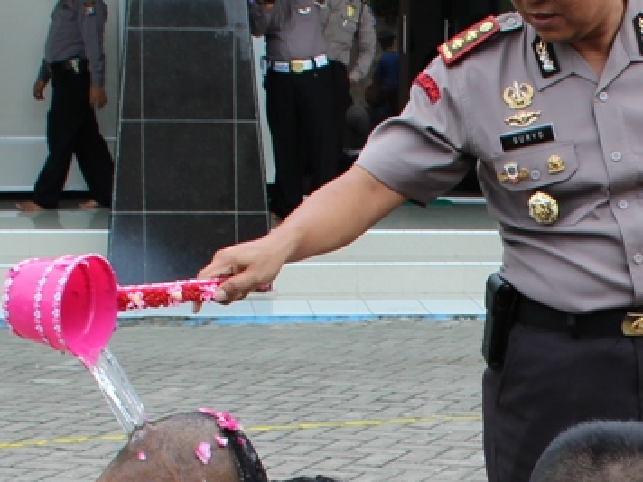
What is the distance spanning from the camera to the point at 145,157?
33.4ft

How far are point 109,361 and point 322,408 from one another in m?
4.26

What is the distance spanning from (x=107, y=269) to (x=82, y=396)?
5038 mm

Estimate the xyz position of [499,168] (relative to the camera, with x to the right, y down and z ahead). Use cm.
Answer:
(34, -14, 292)

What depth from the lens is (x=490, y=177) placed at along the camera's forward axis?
300cm

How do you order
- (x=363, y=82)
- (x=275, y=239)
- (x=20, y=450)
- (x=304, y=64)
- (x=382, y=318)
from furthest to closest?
1. (x=363, y=82)
2. (x=304, y=64)
3. (x=382, y=318)
4. (x=20, y=450)
5. (x=275, y=239)

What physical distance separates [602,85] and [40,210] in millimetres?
9659

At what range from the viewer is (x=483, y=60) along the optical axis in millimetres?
2967

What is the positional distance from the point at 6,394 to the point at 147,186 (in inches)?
115

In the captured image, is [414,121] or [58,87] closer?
[414,121]

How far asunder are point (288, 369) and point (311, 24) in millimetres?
3982

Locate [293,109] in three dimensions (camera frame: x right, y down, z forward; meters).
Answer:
(-0.21, -0.99, 11.45)

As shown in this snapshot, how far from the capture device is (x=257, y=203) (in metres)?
10.2

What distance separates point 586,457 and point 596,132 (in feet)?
2.53

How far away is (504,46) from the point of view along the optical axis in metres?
2.98

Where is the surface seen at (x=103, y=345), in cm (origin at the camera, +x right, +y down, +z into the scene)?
(-38, 18, 264)

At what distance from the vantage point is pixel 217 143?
1018 cm

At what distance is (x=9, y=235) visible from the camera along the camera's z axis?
10.6 m

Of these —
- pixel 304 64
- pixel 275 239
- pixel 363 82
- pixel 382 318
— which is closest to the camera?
pixel 275 239

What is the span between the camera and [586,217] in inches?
113

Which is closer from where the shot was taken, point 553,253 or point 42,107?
point 553,253

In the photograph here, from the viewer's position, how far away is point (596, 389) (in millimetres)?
2870

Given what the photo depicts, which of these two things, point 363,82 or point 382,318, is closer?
point 382,318
